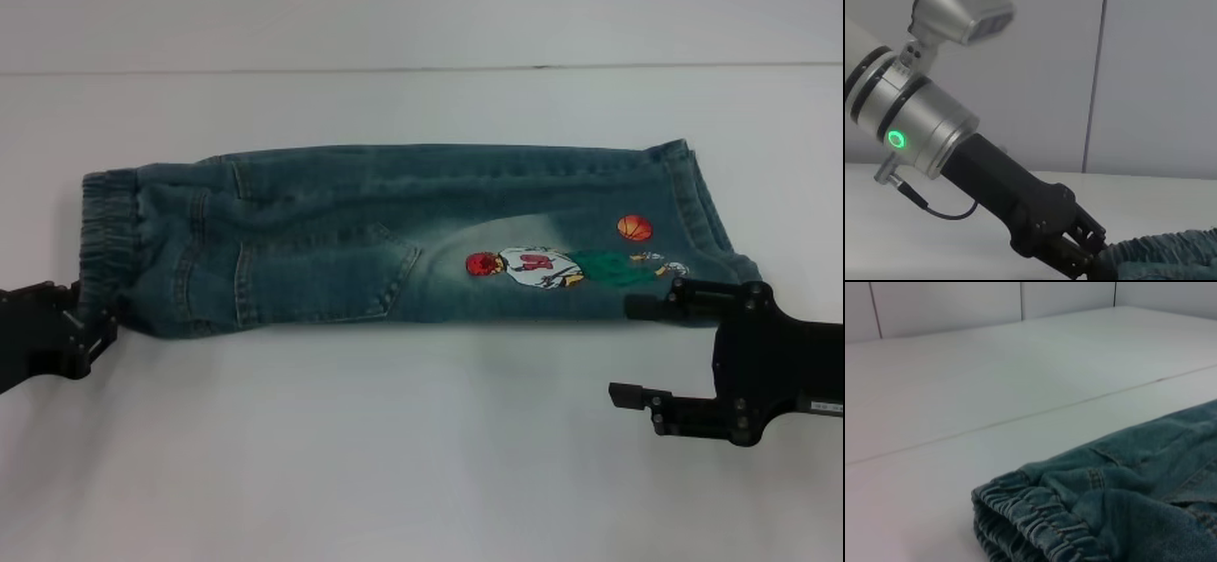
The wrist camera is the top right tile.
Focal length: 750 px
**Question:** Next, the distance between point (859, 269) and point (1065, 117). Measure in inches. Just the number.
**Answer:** 14.2

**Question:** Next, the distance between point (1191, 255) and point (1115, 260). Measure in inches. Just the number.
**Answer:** 2.3

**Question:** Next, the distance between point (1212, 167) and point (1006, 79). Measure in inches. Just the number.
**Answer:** 11.3

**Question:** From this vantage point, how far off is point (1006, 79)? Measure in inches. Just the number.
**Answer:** 33.4

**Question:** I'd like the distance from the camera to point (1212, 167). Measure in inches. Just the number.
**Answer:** 36.8

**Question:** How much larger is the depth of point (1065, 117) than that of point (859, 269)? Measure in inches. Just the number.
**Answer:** 11.6

